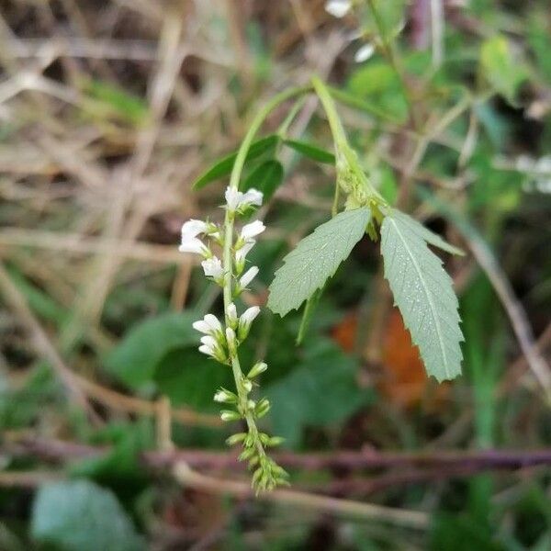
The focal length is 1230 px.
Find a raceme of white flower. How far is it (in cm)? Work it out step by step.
Location: (234, 327)
Endpoints: (226, 189), (256, 489)
Size in pixels = √((256 - 226)² + (489 - 189)²) = 301 px
Actual size ≈ 4.4 cm
Distance = focal length × actual size / size in pixels = 1230 × 4.4 / 301 = 18.0 cm
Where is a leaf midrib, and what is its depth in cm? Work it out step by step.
Location: (427, 294)
Endpoints: (388, 217), (449, 375)
Size in pixels = √((449 - 388)² + (375 - 217)²) = 169 px
Actual size ≈ 2.3 cm
Distance = focal length × actual size / size in pixels = 1230 × 2.3 / 169 = 16.7 cm
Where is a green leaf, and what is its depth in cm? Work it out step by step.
Location: (423, 297)
Endpoints: (390, 212), (453, 377)
Size in pixels = √((453 - 390)² + (377 - 212)²) = 177 px
Actual size ≈ 2.5 cm
Distance = focal length × actual size / size in pixels = 1230 × 2.5 / 177 = 17.4 cm
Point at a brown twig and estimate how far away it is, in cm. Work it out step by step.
Location: (301, 499)
Endpoints: (173, 473), (428, 522)
Size in pixels = √((428 - 173)² + (522 - 473)²) = 260 px
Actual size ≈ 5.8 cm
Distance = focal length × actual size / size in pixels = 1230 × 5.8 / 260 = 27.4 cm
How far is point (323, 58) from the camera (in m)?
0.340
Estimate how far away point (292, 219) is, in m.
0.308
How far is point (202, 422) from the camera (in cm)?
29.0
